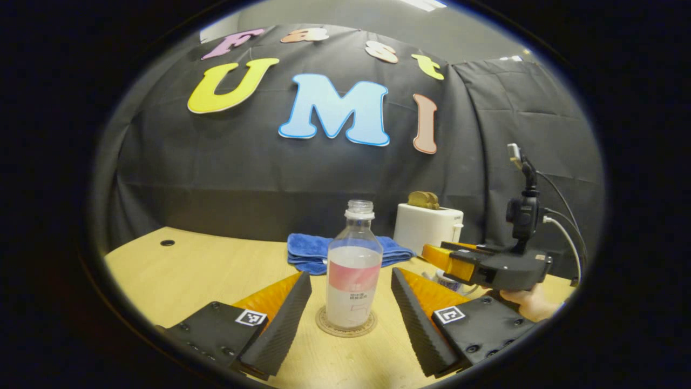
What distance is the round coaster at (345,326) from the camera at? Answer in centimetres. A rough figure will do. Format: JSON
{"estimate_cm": 18}
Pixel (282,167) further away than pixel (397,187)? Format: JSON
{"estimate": false}
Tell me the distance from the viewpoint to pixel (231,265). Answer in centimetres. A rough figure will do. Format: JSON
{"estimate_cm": 33}
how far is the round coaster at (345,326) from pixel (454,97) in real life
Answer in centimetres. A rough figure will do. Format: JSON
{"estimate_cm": 118}
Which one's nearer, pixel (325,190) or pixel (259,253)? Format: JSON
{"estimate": "pixel (259,253)"}
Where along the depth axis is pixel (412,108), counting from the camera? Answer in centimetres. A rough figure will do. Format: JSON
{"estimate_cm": 60}
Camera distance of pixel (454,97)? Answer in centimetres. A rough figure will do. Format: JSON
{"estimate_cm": 68}
